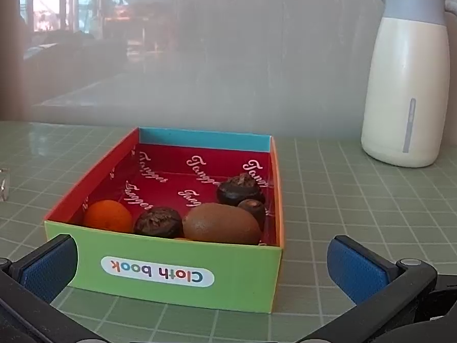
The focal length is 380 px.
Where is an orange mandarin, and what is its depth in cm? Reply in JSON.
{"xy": [107, 215], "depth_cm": 29.4}
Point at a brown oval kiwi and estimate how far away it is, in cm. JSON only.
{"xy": [221, 223], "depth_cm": 27.7}
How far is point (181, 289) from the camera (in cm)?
24.1
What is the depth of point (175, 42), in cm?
62.7
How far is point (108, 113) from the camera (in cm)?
68.9
